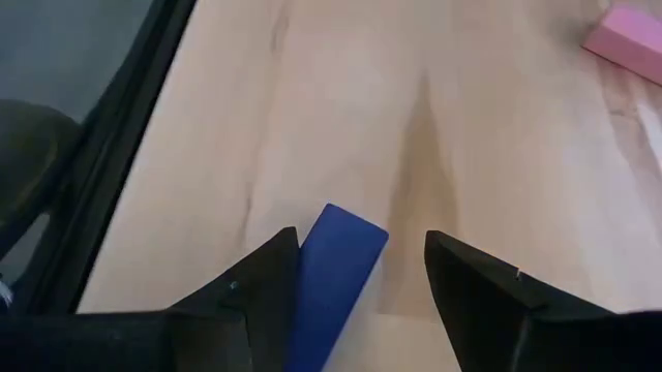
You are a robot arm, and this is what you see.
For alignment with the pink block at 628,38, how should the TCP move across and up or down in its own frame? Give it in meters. Right 0.131 m, then up 0.066 m
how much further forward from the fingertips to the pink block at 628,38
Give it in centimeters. Around 8.3 cm
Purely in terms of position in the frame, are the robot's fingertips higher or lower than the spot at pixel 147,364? Higher
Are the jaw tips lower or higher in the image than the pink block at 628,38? Lower
